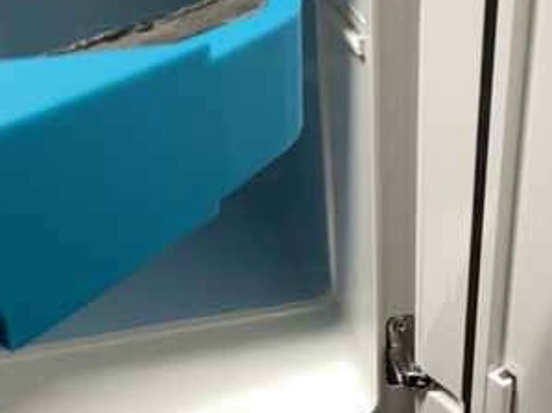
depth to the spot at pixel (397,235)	29.6 centimetres
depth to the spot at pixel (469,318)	27.6 centimetres
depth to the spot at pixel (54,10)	43.9 centimetres
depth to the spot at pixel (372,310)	32.3 centimetres
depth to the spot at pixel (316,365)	37.0 centimetres
